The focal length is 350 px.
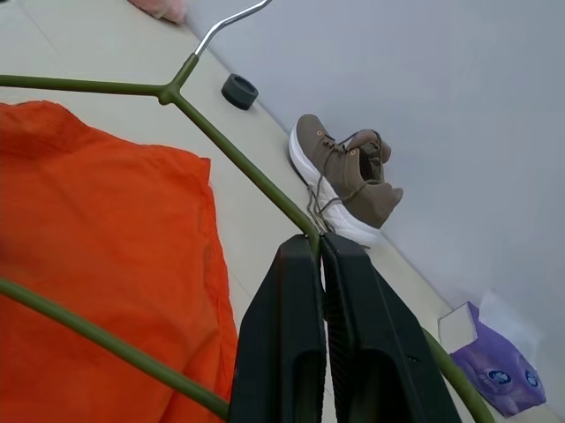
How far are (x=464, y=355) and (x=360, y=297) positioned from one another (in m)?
0.51

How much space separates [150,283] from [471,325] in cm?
45.8

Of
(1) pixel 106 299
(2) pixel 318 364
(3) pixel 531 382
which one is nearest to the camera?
(2) pixel 318 364

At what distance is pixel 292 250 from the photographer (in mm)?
82

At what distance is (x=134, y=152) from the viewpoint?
0.36m

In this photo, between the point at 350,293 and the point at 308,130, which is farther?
the point at 308,130

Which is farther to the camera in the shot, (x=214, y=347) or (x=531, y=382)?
(x=531, y=382)

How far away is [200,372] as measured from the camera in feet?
0.71

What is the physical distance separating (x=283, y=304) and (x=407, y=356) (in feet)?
0.08

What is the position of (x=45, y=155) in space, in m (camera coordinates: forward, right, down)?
(0.283, -0.193, -0.046)

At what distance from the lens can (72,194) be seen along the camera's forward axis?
0.27 meters

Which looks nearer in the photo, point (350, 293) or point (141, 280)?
point (350, 293)

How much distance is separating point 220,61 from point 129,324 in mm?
662

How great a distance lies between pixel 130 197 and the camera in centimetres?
30.4

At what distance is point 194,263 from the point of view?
0.961 feet

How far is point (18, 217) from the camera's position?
232 mm

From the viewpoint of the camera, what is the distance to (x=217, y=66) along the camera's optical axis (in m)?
0.72

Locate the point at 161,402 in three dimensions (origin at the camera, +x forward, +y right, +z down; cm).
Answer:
(17.7, -6.1, 9.9)

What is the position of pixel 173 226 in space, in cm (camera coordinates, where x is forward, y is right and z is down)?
(31.4, -9.5, 1.4)

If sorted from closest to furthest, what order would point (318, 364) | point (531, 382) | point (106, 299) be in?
point (318, 364) < point (106, 299) < point (531, 382)

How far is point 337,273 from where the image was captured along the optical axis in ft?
0.25

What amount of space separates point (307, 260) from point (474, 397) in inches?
2.34
